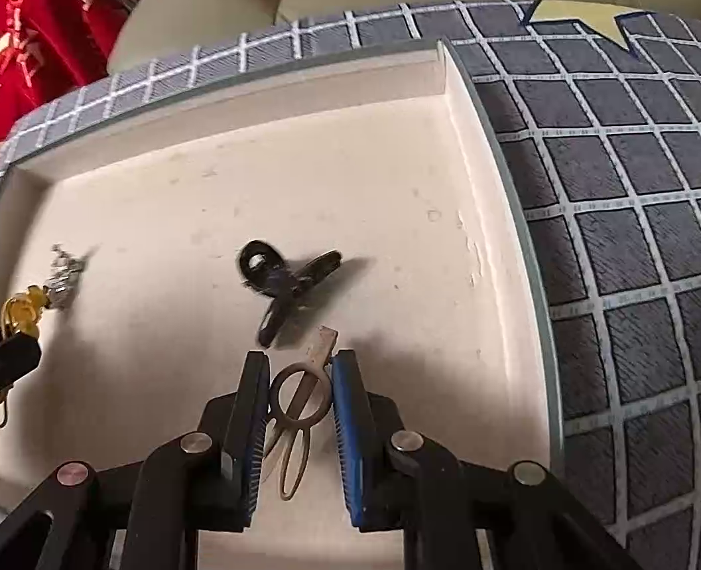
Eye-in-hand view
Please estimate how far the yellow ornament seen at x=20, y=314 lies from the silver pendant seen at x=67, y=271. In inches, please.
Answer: 1.5 in
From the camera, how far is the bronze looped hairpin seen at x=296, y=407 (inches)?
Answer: 5.0 in
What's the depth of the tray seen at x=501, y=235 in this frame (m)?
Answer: 0.138 m
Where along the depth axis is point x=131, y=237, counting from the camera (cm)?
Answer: 18.7 cm
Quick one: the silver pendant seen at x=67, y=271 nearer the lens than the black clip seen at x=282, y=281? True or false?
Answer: False
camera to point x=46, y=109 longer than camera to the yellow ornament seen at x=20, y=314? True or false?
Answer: True
